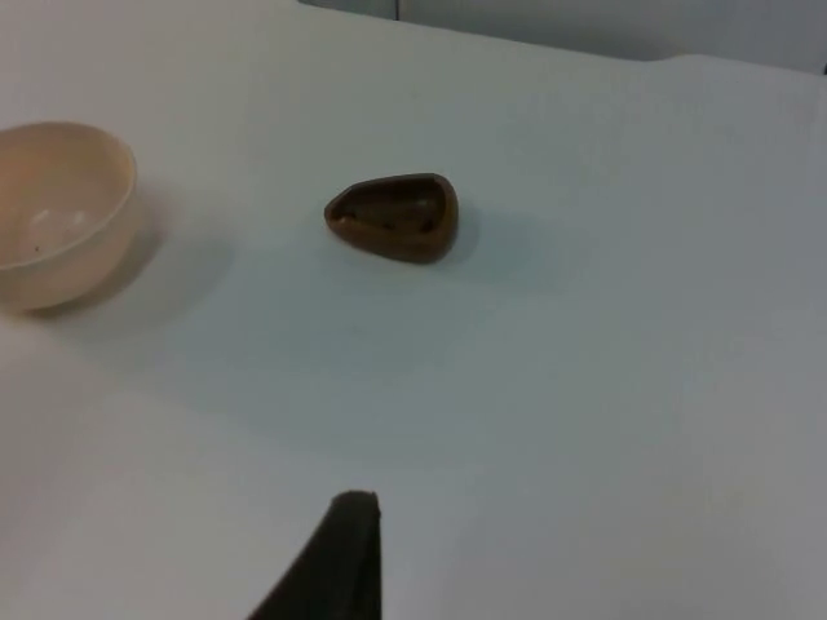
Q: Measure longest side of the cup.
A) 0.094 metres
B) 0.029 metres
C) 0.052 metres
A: A
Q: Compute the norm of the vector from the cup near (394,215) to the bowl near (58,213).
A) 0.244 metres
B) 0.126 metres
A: A
